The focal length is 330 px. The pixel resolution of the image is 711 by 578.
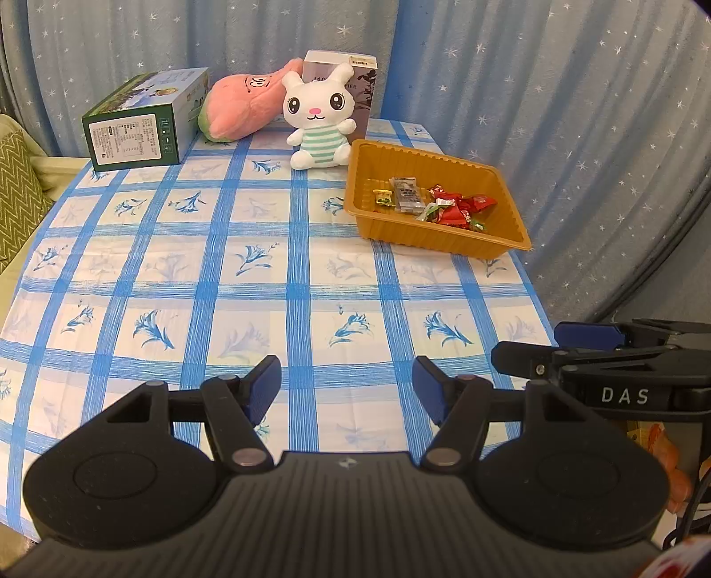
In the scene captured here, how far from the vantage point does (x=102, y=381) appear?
288 millimetres

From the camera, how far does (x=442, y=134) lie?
80.2 centimetres

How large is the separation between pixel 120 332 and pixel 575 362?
434 millimetres

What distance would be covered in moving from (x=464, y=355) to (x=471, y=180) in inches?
13.46

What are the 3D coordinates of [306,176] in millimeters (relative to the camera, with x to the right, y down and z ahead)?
(-71, -184, 558)

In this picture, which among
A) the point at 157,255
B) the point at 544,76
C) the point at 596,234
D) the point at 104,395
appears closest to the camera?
the point at 104,395

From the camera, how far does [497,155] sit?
0.794 metres

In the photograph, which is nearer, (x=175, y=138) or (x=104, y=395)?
(x=104, y=395)

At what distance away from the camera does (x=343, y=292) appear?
1.370 ft

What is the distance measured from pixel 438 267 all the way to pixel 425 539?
0.448 meters

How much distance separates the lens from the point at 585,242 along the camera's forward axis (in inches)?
39.52

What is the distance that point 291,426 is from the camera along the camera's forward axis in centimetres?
30.5

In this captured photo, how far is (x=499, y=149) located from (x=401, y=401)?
75.0cm

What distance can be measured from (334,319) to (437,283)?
0.156m

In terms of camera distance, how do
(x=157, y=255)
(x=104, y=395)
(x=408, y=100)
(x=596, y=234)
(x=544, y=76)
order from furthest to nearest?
(x=596, y=234)
(x=408, y=100)
(x=544, y=76)
(x=157, y=255)
(x=104, y=395)

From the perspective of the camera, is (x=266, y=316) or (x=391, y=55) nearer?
(x=266, y=316)

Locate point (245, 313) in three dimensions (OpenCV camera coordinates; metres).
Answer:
(-0.120, 0.037, 0.379)

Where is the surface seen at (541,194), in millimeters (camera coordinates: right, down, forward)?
(611, -276, 892)

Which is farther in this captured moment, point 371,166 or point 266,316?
point 371,166

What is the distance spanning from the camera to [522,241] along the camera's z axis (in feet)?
1.429

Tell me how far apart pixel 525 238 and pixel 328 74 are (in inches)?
17.07

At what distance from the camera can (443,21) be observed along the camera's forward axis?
1.908 feet

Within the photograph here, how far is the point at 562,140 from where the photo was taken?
2.439 ft
